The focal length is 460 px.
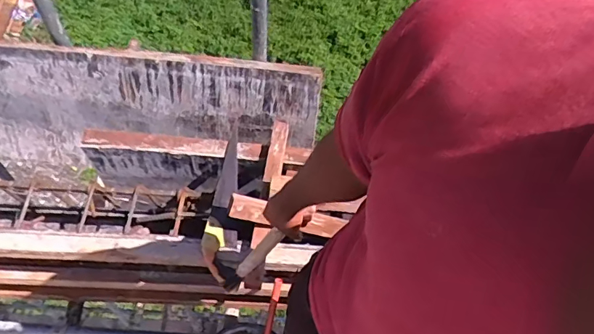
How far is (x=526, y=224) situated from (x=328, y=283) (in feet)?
1.26

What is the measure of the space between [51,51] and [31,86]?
173mm

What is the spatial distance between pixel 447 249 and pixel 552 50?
106mm

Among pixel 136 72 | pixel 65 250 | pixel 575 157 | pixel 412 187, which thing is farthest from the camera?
pixel 136 72

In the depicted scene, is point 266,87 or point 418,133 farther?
point 266,87

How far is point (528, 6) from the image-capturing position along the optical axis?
209 mm

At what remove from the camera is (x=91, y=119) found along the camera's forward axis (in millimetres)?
1632

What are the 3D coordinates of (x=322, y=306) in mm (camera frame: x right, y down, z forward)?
(33, 181, 597)

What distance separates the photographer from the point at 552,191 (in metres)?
0.20

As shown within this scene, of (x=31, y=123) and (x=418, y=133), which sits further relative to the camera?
(x=31, y=123)

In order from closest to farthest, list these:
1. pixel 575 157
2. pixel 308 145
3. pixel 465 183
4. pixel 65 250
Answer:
pixel 575 157 < pixel 465 183 < pixel 65 250 < pixel 308 145

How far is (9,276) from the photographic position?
1346 mm

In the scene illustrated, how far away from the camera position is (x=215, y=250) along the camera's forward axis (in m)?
1.15

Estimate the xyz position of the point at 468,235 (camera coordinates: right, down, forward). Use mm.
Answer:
(85, 34, 227)

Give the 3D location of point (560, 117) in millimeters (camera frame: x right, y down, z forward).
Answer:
(113, -21, 197)

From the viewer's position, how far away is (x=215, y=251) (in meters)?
1.15

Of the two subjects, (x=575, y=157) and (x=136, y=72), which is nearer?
(x=575, y=157)

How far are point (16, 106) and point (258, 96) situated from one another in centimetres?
84.9

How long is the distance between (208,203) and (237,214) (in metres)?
0.42

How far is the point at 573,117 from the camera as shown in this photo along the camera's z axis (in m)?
0.19

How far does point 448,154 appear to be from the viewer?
0.745ft

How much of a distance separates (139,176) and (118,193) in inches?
4.27

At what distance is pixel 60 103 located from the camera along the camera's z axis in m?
1.59
